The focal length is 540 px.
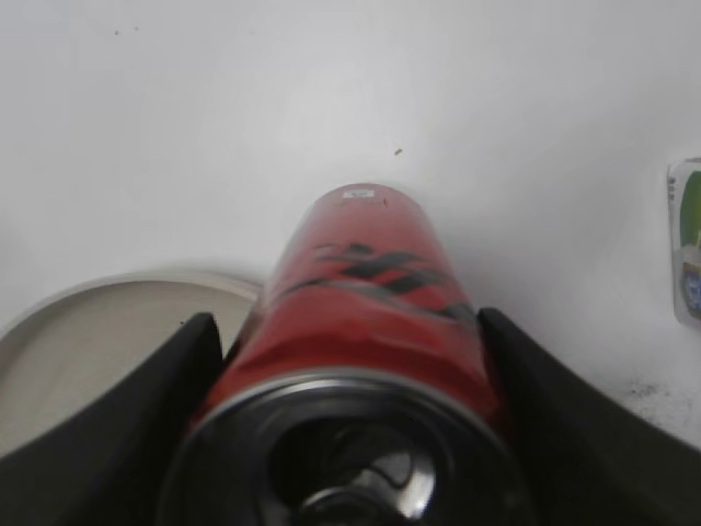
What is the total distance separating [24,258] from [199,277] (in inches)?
3.52

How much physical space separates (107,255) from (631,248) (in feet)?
0.725

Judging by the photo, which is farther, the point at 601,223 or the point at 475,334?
the point at 601,223

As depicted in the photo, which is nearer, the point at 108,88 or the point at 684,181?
the point at 684,181

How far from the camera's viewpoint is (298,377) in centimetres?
7.4

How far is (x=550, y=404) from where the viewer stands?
0.080 meters

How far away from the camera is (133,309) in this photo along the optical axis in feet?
0.754

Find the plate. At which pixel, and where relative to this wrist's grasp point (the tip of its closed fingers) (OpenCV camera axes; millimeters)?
[100,318], offset (-107, 7, 110)

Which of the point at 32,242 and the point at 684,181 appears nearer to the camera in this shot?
the point at 684,181

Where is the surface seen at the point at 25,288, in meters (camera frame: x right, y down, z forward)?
(-0.149, 0.021, 0.248)

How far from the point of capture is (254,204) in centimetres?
22.9

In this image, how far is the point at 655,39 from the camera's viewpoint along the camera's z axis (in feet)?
0.661

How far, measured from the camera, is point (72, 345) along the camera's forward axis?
236 mm

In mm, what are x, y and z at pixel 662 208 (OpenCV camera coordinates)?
(120, -13, 211)

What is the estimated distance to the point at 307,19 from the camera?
215 mm

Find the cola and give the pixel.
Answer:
(372, 285)

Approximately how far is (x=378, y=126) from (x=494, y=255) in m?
0.071

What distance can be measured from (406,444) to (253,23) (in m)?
0.189

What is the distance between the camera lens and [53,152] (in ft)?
0.773
